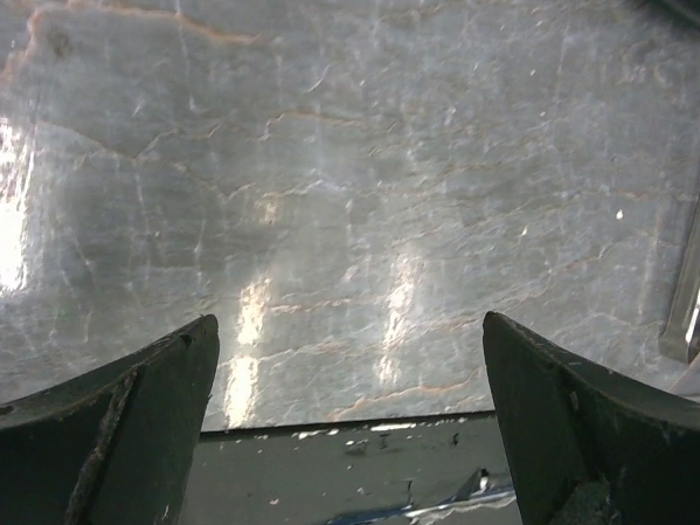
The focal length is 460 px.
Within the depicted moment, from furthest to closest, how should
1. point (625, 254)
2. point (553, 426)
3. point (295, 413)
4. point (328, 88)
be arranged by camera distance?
point (625, 254) → point (295, 413) → point (328, 88) → point (553, 426)

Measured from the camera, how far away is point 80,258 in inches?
7.29

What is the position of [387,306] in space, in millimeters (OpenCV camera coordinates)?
(21, 25, 258)

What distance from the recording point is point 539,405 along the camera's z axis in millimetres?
103

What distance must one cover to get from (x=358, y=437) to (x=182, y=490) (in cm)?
15.8

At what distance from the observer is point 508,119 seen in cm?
27.2

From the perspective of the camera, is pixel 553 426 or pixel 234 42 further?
pixel 234 42

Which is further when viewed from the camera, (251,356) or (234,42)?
(251,356)

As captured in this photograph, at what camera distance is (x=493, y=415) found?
31.6 cm

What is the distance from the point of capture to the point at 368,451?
270mm

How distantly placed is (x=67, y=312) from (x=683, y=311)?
0.46 meters

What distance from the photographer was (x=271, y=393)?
236mm

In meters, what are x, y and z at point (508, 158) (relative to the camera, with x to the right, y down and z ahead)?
(0.097, -0.063, 0.278)

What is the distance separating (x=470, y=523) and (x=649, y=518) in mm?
295

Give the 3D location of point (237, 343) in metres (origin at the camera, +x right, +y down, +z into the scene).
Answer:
(-0.054, 0.039, 0.222)

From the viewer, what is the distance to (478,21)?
25.0 centimetres

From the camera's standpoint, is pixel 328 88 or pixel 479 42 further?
pixel 479 42

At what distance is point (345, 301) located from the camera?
9.64 inches

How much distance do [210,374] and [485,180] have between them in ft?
0.65

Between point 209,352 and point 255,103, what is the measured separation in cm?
11.7

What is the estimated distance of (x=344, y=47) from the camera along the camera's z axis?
21.8 cm

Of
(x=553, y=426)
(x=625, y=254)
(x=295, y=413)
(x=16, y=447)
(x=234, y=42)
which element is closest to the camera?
(x=16, y=447)
